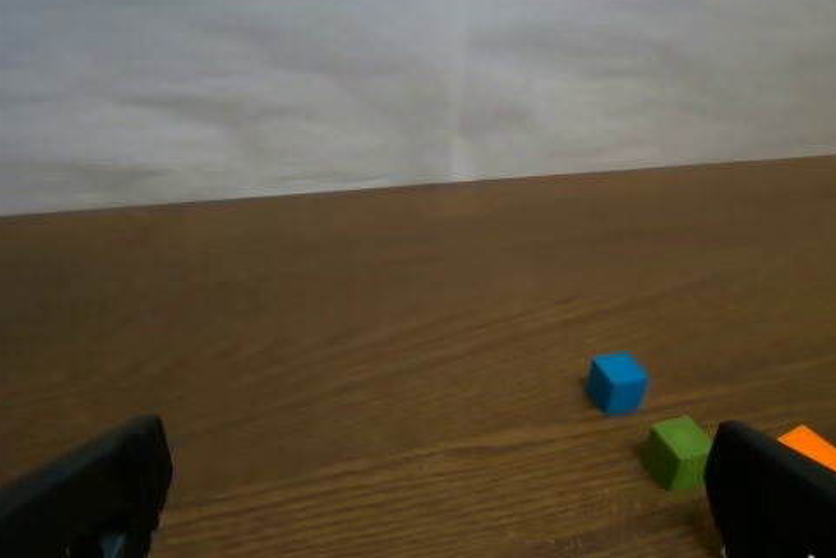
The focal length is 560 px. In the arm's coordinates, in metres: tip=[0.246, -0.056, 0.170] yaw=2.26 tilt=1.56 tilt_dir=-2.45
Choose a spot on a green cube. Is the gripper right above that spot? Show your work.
Green cube: at (676, 453)
Where the gripper would land: below the picture
Gap right in the picture: about 0.132 m
Gap up in the picture: about 0.158 m
Picture right, in the arm's axes = (cos(yaw), sin(yaw)) = (cos(2.26), sin(2.26)) = (-0.636, 0.772)
Picture up, in the arm's axes = (-sin(yaw), cos(yaw)) = (-0.772, -0.636)
Move = gap right * picture right + gap up * picture up = 0.132 * (-0.636, 0.772) + 0.158 * (-0.772, -0.636) = (-0.206, 0.001) m
Target = tip + move = (0.246, -0.056) + (-0.206, 0.001) = (0.040, -0.055) m
Distance to move = sqrt((-0.206)^2 + 0.001^2) = 0.206 m
Lined up (within 0.02 m)? 0.206 >= 0.02, so no
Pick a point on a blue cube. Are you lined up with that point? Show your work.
Blue cube: at (619, 377)
Where the gripper would land: below the picture
Gap right in the picture: about 0.113 m
Gap up in the picture: about 0.217 m
Picture right, in the arm's axes = (cos(yaw), sin(yaw)) = (cos(2.26), sin(2.26)) = (-0.636, 0.772)
Picture up, in the arm's axes = (-sin(yaw), cos(yaw)) = (-0.772, -0.636)
Move = gap right * picture right + gap up * picture up = 0.113 * (-0.636, 0.772) + 0.217 * (-0.772, -0.636) = (-0.239, -0.051) m
Target = tip + move = (0.246, -0.056) + (-0.239, -0.051) = (0.007, -0.107) m
Distance to move = sqrt((-0.239)^2 + (-0.051)^2) = 0.244 m
Lined up (within 0.02 m)? 0.244 >= 0.02, so no
